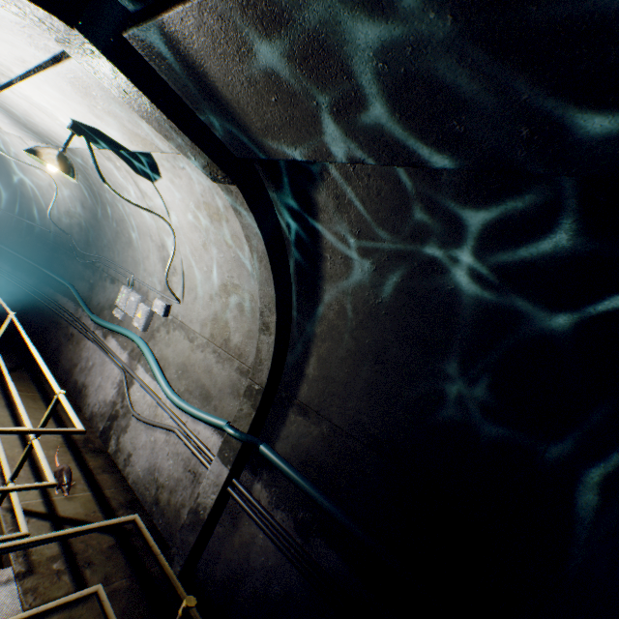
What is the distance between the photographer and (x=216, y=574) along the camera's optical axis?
10.5 feet

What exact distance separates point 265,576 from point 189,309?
330cm

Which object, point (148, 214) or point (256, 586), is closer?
point (256, 586)

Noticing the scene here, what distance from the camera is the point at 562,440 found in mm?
1884

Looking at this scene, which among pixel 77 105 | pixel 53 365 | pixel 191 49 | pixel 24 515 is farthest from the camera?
pixel 53 365

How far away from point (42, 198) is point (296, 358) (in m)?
7.37

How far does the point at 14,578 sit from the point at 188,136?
3782 mm

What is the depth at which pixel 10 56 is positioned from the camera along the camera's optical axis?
2547 millimetres

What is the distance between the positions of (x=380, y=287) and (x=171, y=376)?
3.53 meters

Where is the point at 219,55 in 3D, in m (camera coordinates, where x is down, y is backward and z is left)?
(-1.07, -1.30, 0.38)

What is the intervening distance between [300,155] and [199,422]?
3491 mm

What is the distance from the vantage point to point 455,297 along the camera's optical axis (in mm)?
1959

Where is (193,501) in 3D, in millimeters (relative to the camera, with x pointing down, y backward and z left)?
(2091, -3371, 1259)

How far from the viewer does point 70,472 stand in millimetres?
3678

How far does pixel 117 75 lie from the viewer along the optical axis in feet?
5.15

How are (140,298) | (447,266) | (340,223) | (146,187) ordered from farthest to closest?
(140,298) → (146,187) → (340,223) → (447,266)

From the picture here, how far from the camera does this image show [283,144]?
5.58ft

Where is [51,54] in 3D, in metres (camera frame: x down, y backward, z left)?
(-1.84, -2.23, 1.86)

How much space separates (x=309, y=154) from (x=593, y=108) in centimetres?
118

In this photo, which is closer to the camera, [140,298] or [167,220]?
[167,220]

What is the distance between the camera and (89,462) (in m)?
4.27

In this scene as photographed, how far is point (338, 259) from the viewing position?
96.8 inches

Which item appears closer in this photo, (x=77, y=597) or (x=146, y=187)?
(x=77, y=597)
